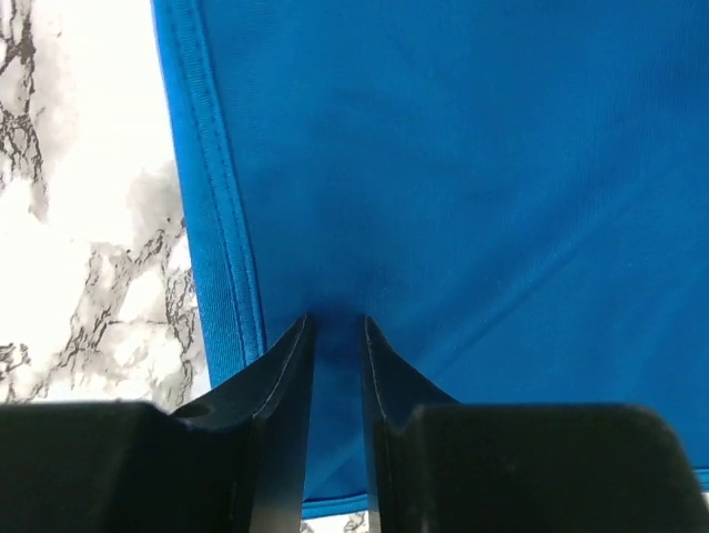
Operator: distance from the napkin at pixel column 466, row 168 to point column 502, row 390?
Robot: 0.086 m.
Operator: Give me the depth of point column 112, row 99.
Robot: 0.125 m.
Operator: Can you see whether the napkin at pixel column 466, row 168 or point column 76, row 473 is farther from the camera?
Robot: The napkin at pixel column 466, row 168.
